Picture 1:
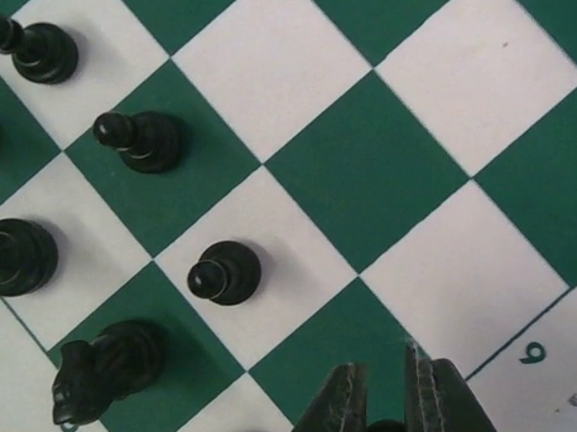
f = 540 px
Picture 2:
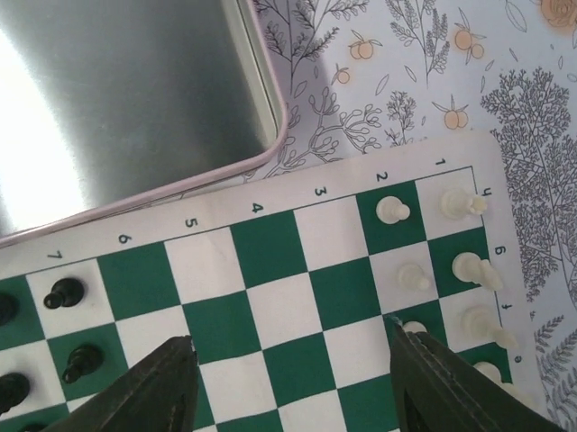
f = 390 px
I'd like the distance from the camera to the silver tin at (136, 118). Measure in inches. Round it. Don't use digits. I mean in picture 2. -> Eight inches.
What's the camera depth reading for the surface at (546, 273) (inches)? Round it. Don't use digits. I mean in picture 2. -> Ten inches.
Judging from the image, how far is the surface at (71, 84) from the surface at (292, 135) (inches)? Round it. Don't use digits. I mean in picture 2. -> Five inches.
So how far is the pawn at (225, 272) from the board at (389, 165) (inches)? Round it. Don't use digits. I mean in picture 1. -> Two inches.
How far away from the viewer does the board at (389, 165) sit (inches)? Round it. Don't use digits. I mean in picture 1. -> Five inches.
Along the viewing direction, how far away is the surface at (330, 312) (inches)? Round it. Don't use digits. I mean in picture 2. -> Nine inches.
